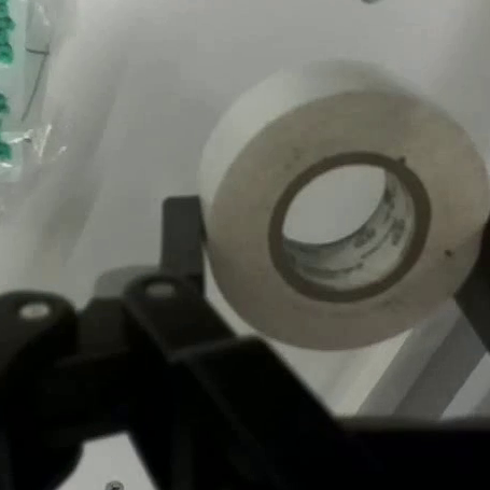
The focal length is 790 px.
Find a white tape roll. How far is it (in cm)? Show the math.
Pixel: (234, 143)
Edge pixels: (329, 60), (363, 347)
Apparent span = √((363 - 329)² + (347 - 60)²) = 289 px
Real span ≈ 6.0 cm
Depth = focal length × real span / apparent span = 790 × 6.0 / 289 = 16.4 cm
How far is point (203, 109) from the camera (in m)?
0.272
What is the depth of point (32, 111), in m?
0.263
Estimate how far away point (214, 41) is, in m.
0.263
